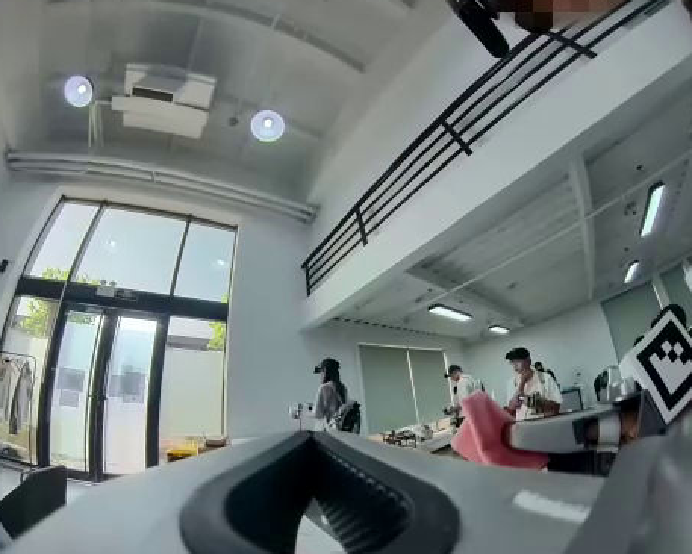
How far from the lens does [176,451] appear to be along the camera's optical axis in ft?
5.608

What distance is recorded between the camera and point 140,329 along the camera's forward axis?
235.7cm

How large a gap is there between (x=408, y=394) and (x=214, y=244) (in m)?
4.809

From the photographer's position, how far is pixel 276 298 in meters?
3.594

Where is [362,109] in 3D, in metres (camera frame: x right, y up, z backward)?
(0.346, 2.781, -3.543)

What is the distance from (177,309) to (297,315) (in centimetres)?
188.0

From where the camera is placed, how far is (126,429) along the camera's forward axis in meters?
1.630

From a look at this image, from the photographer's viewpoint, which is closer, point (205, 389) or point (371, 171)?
point (205, 389)

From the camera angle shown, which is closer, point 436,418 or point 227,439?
point 227,439

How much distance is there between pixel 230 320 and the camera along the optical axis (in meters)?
2.996

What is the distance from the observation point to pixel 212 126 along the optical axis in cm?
352.9

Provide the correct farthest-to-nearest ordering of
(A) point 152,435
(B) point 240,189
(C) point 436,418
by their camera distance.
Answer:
(C) point 436,418, (B) point 240,189, (A) point 152,435

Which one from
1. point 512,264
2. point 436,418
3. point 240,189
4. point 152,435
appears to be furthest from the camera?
point 436,418

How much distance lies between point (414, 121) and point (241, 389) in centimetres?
415.7

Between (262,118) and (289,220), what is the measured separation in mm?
1988

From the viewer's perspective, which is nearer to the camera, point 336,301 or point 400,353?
point 336,301

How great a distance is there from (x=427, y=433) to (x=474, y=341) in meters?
3.024

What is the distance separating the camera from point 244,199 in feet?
12.681

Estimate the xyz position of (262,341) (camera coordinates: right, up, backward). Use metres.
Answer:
(-1.212, -0.928, -3.107)

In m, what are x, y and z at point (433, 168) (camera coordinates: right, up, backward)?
(0.961, 1.187, -2.438)

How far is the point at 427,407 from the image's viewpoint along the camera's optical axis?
455.0cm

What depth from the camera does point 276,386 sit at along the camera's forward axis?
9.426 ft

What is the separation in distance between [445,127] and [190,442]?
4713mm
